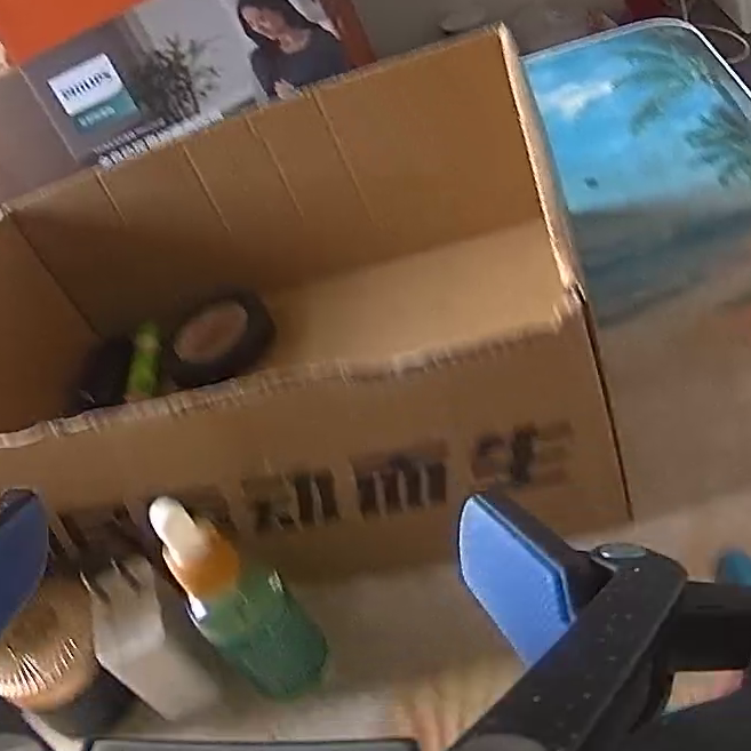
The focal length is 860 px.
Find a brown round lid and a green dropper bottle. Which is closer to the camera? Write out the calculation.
Brown round lid: pixel (40, 665), depth ≈ 29.9 cm
Green dropper bottle: pixel (246, 614), depth ≈ 26.7 cm
Comparison: 26.7 < 29.9
Answer: green dropper bottle
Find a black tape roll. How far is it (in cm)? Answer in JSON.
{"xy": [223, 330], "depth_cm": 47.7}
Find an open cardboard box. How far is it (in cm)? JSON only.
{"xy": [354, 431], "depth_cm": 26.5}
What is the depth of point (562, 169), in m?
0.48
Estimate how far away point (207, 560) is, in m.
0.26
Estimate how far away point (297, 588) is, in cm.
33.2
